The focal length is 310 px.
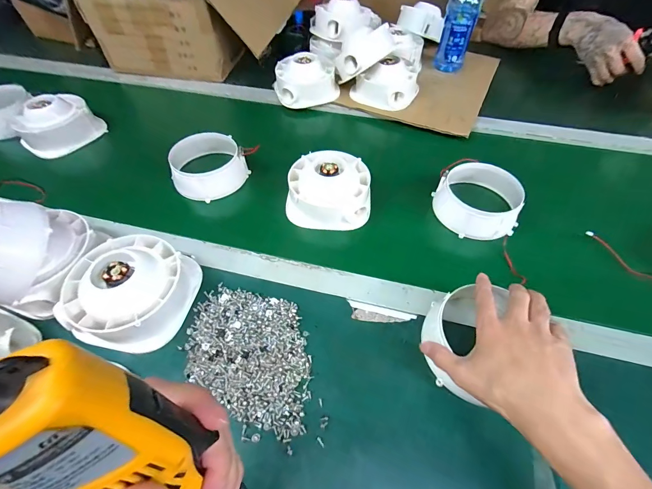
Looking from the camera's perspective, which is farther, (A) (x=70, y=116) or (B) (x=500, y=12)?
(B) (x=500, y=12)

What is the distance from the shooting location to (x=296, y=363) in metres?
0.354

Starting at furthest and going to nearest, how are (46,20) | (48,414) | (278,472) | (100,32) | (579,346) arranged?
(46,20), (100,32), (579,346), (278,472), (48,414)

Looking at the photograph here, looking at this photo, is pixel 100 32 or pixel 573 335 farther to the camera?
pixel 100 32

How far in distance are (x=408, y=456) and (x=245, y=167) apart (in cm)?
46.8

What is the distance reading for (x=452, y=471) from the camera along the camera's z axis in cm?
30.0

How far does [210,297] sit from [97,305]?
0.119 meters

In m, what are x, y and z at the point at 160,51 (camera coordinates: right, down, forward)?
(-0.376, -0.439, 0.713)

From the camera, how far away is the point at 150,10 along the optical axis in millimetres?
628

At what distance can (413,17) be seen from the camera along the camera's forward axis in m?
0.780

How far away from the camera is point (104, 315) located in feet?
1.132

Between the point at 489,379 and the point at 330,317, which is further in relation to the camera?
the point at 330,317

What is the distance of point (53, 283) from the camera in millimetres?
375

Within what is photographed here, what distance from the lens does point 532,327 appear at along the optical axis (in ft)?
0.948

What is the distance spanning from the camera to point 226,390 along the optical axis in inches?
13.23

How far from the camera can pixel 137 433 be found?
0.109 metres

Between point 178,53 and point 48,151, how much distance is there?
33.3cm

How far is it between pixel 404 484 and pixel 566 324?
26.9 cm

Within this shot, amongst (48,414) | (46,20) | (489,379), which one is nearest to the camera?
(48,414)

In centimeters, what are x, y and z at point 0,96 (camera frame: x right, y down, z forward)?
(-63.9, -29.1, 61.4)

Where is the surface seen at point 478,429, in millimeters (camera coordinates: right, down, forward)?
(155, 187, 317)

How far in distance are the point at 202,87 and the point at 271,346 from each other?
62.5 cm

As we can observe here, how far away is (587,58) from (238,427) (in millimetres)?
975
